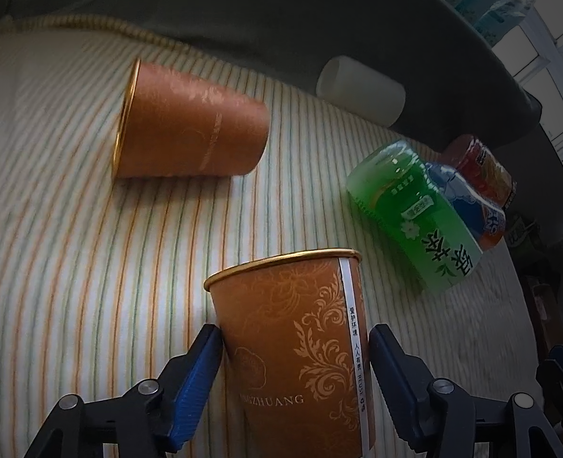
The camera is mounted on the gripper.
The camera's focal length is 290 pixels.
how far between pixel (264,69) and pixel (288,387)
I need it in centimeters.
~34.4 centimeters

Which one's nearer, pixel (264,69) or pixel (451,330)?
Pixel (451,330)

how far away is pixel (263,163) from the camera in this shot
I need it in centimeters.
~22.3 centimeters

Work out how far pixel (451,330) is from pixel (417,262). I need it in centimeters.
~8.5 centimeters

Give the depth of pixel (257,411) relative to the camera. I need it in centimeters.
~9.5 centimeters

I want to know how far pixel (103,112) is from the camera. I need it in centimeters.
~18.1 centimeters

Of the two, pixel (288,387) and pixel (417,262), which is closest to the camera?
Pixel (288,387)

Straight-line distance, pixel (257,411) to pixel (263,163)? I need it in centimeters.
~17.5 centimeters

